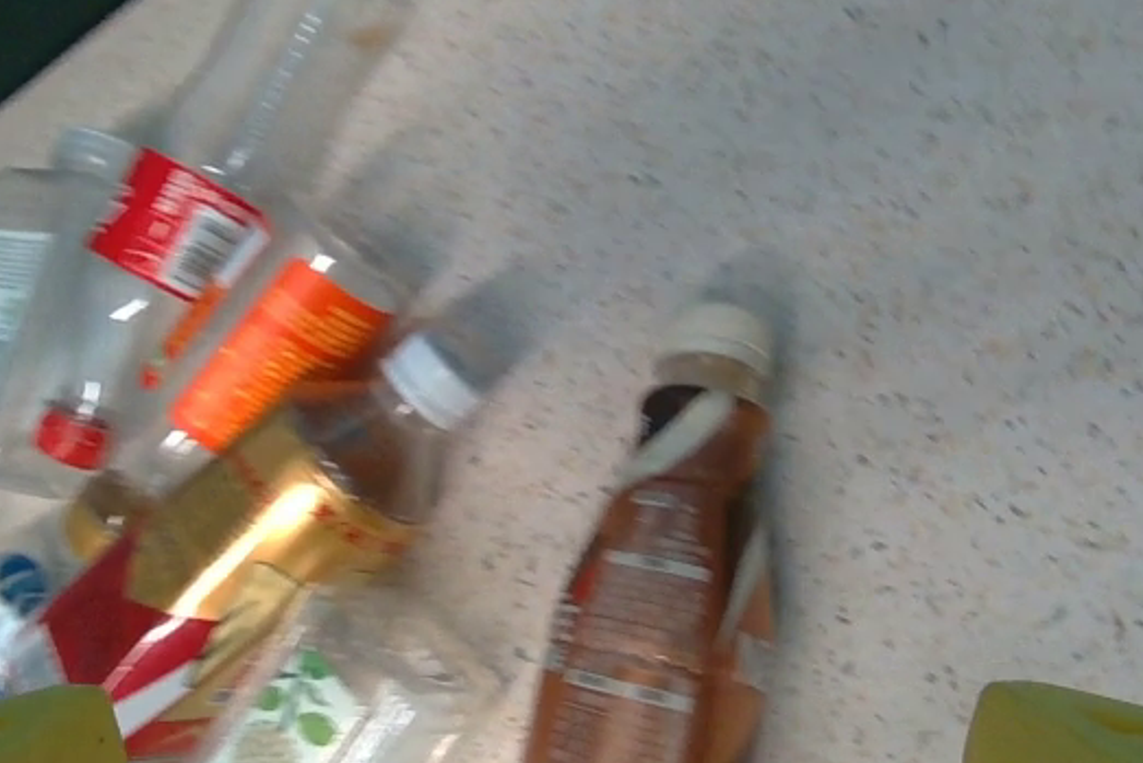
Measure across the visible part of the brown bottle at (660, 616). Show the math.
Real span ≈ 5.4 cm
Opposite edges: (563, 597), (771, 639)
Span in pixels = √((771 − 563)² + (639 − 597)²) = 212 px
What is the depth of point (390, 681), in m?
0.231
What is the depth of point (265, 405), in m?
0.277
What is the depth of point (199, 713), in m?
0.279
